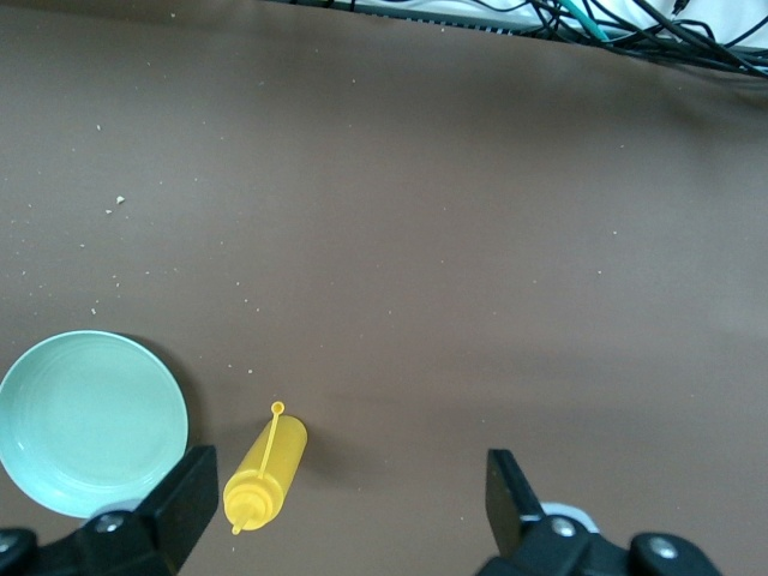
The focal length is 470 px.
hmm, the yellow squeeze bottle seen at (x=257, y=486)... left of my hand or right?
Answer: Left, judging by the image.
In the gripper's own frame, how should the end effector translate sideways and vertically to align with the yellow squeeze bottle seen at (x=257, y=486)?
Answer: It's 0.092 metres to the left and 0.123 metres down.
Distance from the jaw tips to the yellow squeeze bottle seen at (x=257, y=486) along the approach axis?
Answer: Still 0.199 metres.
